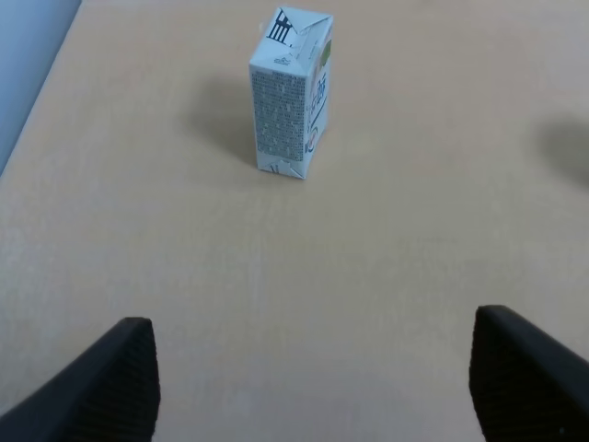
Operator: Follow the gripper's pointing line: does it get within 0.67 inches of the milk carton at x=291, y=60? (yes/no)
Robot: No
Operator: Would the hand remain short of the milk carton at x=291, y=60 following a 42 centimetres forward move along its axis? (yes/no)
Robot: No
